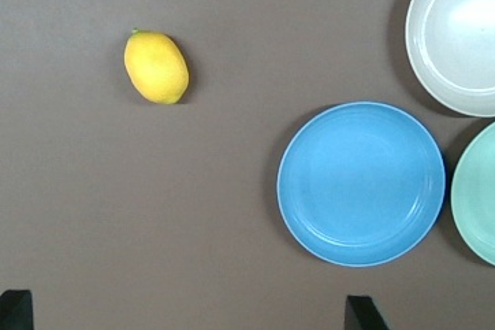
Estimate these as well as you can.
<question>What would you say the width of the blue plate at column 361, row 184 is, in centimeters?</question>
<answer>20 centimeters</answer>
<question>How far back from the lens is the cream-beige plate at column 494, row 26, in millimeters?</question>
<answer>614 millimeters</answer>
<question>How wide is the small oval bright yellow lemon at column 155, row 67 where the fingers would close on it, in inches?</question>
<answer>3 inches</answer>
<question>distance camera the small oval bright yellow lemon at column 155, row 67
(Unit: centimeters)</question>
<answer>57 centimeters</answer>
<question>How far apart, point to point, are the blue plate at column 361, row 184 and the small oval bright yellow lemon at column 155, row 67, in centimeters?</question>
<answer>28 centimeters</answer>
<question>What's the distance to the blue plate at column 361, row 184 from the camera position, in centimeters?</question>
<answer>64 centimeters</answer>
